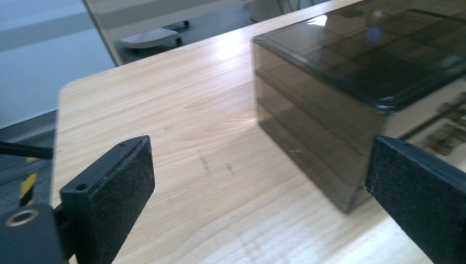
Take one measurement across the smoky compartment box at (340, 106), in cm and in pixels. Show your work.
Physical size ≈ 14.4 cm
Edges: (257, 106), (439, 106)
Size in the image = 439 - 257 = 182 px
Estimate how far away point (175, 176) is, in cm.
23.5
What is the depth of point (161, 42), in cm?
177.4
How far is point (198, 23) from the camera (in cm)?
209.6
